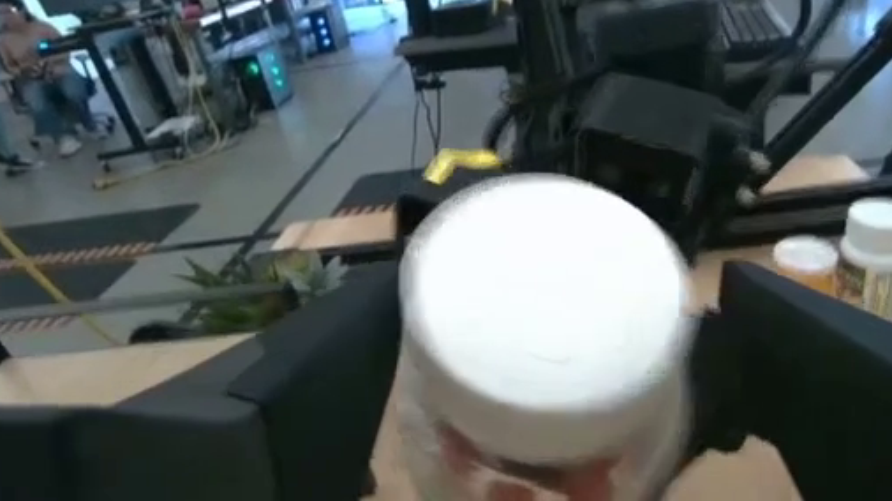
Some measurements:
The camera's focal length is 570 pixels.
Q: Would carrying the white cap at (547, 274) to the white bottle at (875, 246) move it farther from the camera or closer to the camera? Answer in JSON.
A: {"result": "farther"}
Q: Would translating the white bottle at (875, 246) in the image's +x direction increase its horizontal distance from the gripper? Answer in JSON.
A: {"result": true}
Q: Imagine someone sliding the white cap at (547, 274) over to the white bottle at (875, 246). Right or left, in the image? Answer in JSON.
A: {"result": "right"}
